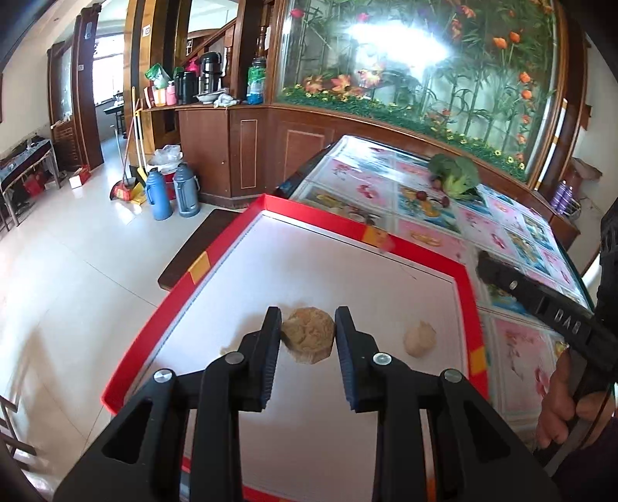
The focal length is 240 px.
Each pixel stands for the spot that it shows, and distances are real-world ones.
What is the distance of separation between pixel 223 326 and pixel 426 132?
1.432 m

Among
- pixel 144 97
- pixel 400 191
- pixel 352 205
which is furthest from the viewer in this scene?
pixel 144 97

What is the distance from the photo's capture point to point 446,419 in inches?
1.83

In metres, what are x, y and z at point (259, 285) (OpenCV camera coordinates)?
(-0.041, 0.027, 0.205)

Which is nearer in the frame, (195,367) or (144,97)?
(195,367)

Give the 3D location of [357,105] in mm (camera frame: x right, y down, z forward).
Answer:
(292, -853, 1145)

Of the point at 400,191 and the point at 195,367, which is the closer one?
the point at 195,367

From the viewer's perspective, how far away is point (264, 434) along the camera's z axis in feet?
0.388

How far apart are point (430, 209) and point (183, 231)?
1420 mm

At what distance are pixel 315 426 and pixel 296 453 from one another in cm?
2.3

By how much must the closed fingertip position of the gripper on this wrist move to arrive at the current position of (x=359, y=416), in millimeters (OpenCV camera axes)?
(37, 77, 4)

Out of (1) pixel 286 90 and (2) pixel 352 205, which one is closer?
(2) pixel 352 205

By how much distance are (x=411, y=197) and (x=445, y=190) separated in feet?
0.400

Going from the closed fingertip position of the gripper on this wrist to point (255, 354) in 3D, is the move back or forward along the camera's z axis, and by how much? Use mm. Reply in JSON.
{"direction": "back", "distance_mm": 53}

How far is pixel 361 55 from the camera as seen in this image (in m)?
0.942

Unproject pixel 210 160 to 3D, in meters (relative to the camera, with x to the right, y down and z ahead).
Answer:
(-0.624, -0.619, 1.378)

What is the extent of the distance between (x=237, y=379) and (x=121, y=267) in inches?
57.86

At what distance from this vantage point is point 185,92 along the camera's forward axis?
3.613 feet

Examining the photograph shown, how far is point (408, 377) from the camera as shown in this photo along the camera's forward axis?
0.063m

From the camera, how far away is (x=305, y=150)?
4.389 feet

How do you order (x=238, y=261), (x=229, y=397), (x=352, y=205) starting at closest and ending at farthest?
(x=229, y=397)
(x=238, y=261)
(x=352, y=205)

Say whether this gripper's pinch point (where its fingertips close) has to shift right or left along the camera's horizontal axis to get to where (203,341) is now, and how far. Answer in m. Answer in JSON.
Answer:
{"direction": "left", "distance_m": 0.076}

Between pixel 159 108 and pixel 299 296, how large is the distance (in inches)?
69.00

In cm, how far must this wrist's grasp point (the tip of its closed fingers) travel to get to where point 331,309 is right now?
7.3

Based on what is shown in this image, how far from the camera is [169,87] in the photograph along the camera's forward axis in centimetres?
108.1

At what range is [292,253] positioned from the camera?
0.241m

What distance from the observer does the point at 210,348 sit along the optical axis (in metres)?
0.155
